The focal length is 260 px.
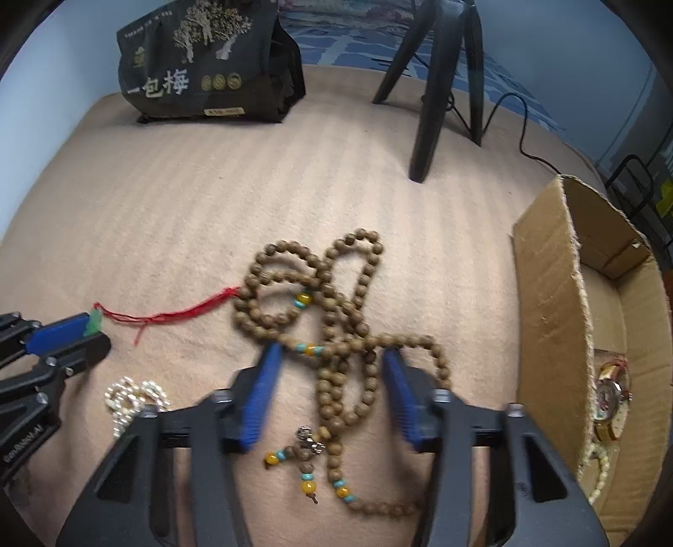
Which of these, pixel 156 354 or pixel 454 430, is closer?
pixel 454 430

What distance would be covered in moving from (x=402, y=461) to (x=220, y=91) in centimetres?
30.3

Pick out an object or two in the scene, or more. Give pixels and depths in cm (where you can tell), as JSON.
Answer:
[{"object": "long brown wooden bead necklace", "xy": [332, 320]}, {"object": "watch", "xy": [610, 400]}, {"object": "black tripod", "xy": [433, 84], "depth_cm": 13.4}, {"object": "open cardboard box", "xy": [551, 303], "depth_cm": 8.9}]

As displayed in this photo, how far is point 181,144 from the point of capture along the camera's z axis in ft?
0.623

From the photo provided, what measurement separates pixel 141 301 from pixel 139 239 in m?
0.050

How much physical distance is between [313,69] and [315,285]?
1.085ft

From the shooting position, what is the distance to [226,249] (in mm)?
140

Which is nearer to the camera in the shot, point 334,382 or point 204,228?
point 334,382

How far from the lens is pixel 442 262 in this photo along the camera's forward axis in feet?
0.465

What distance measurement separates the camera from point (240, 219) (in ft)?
0.492

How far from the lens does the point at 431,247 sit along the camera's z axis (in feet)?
0.481

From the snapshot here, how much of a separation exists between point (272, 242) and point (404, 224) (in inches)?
3.15

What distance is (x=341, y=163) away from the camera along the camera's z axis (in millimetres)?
177

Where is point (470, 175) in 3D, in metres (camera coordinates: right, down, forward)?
(0.118, -0.088, 0.183)

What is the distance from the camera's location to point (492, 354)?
0.117 m

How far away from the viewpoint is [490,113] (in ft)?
0.833

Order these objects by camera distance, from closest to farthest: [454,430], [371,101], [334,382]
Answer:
[454,430] < [334,382] < [371,101]

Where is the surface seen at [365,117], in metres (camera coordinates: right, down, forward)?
(0.033, -0.156, 0.213)
